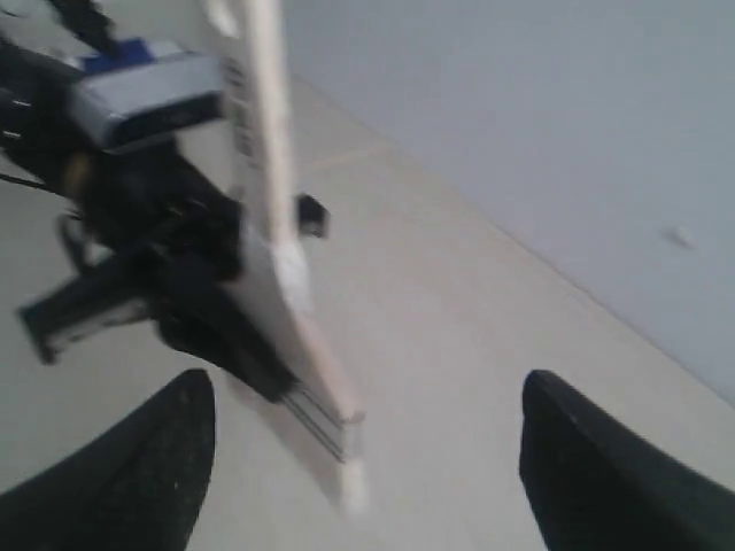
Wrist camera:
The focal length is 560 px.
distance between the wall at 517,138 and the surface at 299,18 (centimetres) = 61.2
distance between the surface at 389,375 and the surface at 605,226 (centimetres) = 27.1
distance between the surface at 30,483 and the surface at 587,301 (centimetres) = 62.5
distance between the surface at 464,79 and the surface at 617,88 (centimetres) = 23.7
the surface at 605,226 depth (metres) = 0.588
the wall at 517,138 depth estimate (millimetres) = 668
